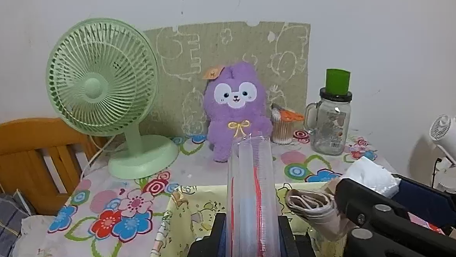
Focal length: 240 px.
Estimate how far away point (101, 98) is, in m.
0.323
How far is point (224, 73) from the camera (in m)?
0.507
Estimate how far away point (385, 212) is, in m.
0.083
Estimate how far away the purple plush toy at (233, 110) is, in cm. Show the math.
Real size: about 12.0 cm
Opposite edges: (208, 116), (264, 105)
Size in pixels = sqrt((264 - 208)^2 + (116 - 105)^2) = 57 px
Distance = focal length * real size / size in pixels = 240 * 12.0 / 57 = 50.5 cm
